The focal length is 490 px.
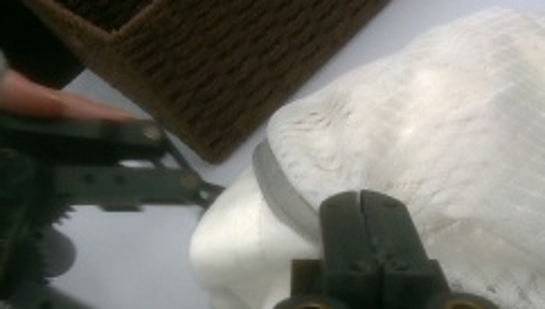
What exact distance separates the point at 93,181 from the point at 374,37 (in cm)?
26.7

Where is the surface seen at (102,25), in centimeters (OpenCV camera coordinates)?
(-16.5, -12.4, 50.5)

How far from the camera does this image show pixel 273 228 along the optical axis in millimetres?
130

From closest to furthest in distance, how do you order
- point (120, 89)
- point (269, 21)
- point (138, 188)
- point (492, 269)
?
point (492, 269), point (138, 188), point (269, 21), point (120, 89)

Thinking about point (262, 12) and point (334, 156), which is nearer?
point (334, 156)

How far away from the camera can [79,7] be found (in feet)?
1.60

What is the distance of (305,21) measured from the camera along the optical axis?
0.35m

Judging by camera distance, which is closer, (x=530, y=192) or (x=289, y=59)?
(x=530, y=192)

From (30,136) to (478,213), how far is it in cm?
14.5

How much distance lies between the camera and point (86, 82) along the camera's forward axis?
513 millimetres

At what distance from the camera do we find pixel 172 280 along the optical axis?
32.4 centimetres

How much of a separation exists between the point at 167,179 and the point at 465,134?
11.0cm

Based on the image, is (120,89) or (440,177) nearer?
(440,177)

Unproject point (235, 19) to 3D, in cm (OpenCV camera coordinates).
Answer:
(-2.3, -8.6, 32.4)

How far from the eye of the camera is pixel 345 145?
140 millimetres

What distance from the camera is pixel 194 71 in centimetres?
32.5

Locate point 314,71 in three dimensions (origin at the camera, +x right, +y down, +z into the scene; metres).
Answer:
(0.033, -0.063, 0.381)

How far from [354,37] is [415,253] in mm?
330

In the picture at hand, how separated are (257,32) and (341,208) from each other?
0.26 meters

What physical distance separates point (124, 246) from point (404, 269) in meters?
0.32

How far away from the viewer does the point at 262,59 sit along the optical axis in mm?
349

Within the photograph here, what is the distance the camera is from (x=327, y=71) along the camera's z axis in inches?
14.99

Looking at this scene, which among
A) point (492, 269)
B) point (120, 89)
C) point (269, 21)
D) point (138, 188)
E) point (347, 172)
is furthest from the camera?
point (120, 89)
